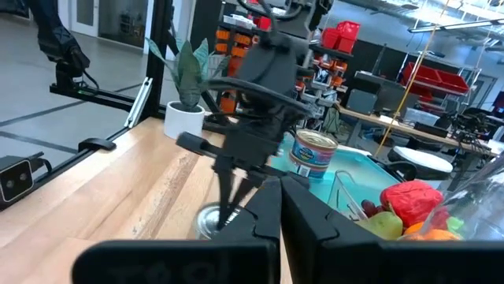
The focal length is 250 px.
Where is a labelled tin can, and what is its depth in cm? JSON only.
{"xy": [313, 148], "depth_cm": 47.3}
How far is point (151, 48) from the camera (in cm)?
55.8
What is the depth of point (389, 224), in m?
0.33
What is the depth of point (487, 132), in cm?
232.1
